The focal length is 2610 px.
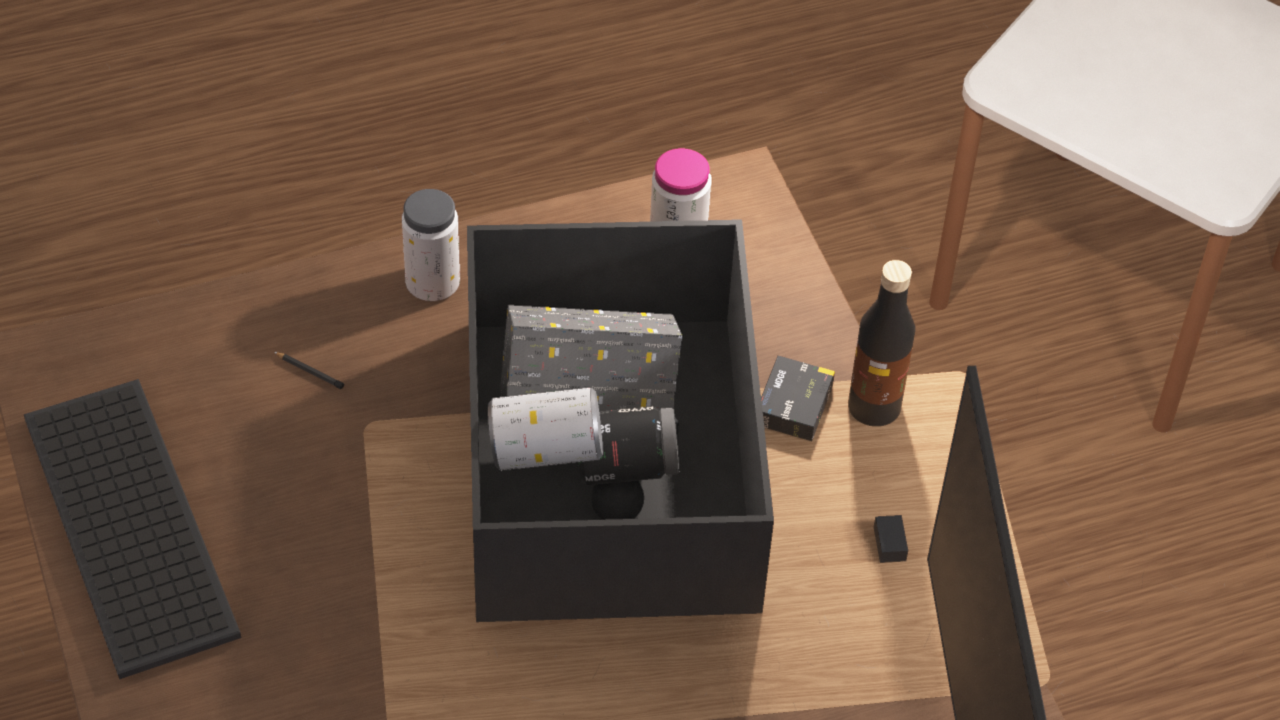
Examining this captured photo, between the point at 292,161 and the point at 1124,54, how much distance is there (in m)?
1.293

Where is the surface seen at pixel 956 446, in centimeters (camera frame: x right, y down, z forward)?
(29.9, 8.2, 246.3)

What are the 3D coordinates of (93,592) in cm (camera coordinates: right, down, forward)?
(-56.7, 24.1, 270.4)

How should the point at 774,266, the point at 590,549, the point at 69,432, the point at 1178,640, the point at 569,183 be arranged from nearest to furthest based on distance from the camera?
the point at 590,549, the point at 69,432, the point at 774,266, the point at 1178,640, the point at 569,183

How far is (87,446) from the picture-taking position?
2.816m

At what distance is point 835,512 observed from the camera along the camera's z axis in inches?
110.76

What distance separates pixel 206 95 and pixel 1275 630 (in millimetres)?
1832

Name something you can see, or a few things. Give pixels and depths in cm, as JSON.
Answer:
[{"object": "pencil", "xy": [311, 370], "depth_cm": 290.2}]

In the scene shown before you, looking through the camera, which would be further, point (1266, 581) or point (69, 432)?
point (1266, 581)

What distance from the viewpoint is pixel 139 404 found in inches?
112.34

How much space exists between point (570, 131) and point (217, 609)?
1.572 m

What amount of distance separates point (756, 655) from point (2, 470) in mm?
1409

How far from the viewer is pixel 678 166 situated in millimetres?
2932

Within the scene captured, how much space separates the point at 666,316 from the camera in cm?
281.0

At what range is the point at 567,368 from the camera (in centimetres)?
275.4

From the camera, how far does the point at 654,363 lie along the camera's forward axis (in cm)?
276.5

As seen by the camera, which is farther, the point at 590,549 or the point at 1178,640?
the point at 1178,640

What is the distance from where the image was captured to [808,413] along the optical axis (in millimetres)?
2861
